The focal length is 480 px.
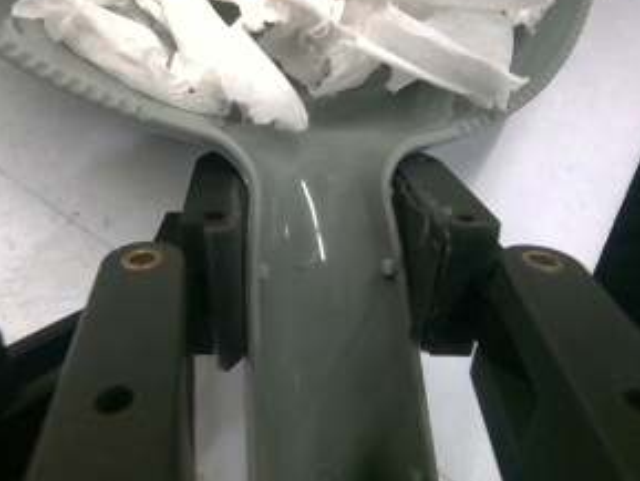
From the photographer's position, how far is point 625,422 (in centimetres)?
5.3

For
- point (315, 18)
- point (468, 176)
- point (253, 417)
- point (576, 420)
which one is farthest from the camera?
point (468, 176)

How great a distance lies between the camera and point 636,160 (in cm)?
16.3

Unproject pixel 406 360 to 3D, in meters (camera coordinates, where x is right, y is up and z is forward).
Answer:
(0.015, -0.020, 0.084)

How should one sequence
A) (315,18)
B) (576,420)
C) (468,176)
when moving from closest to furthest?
1. (576,420)
2. (315,18)
3. (468,176)

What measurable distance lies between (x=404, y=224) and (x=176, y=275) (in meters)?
0.044

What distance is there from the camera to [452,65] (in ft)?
0.347

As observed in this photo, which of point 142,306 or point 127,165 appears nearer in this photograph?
point 142,306

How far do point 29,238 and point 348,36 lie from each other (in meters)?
0.082

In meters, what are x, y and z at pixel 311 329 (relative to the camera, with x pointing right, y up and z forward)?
(-0.002, -0.015, 0.084)

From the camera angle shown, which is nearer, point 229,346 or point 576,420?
point 576,420

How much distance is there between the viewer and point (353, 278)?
0.289 ft

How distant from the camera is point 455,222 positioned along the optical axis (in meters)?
0.080

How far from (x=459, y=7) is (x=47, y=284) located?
11.0cm

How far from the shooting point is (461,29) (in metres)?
0.110

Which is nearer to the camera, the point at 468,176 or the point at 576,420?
the point at 576,420

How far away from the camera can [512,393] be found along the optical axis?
0.074m

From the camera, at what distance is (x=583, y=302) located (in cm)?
7.1

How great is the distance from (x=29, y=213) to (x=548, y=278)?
0.102 meters

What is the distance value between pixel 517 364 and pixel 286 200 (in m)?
0.049

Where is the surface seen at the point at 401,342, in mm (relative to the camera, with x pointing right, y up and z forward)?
(14, -18, 85)

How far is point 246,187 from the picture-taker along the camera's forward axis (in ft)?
0.306

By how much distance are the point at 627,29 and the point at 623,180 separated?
0.188 feet
